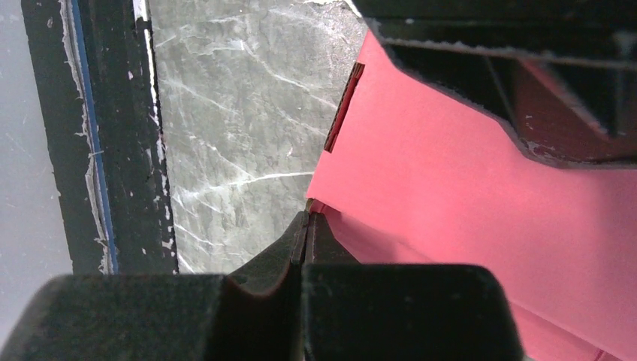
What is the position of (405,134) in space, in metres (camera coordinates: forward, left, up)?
(0.117, -0.029, 0.016)

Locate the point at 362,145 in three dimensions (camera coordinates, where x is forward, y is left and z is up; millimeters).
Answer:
(124, -14, 13)

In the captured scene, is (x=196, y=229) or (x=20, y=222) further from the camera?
(x=20, y=222)

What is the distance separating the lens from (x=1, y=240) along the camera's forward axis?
310 mm

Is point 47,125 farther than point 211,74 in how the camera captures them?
Yes

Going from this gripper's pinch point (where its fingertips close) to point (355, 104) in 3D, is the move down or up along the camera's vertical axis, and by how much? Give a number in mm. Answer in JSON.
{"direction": "up", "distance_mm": 46}

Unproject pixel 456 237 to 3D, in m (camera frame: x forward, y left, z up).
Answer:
(0.114, -0.046, -0.020)

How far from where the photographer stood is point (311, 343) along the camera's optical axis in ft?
0.095

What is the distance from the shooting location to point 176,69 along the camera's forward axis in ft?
0.614

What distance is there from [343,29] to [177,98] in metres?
0.107

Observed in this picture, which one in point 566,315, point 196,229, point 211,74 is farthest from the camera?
point 196,229

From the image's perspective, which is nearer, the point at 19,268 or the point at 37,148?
the point at 37,148

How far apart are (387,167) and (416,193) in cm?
1.4

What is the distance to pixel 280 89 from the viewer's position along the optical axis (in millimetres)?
162

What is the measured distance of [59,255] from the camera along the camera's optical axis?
0.270 metres

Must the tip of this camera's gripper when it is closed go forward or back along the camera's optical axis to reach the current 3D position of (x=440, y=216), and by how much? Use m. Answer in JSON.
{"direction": "back", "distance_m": 0.034}

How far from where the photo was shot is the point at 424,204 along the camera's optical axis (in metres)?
0.118

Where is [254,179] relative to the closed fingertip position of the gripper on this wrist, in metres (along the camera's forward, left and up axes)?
(0.030, 0.033, 0.018)

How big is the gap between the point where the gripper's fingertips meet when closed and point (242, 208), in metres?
0.056

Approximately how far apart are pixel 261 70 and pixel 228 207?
79mm

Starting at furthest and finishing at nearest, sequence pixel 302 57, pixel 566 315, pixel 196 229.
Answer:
pixel 196 229 > pixel 302 57 > pixel 566 315

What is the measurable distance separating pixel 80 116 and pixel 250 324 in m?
0.249

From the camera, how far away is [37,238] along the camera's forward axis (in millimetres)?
280

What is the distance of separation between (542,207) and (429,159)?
3.8 centimetres

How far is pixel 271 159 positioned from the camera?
0.172 m

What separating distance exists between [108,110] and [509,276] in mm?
245

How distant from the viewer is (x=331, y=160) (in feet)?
0.425
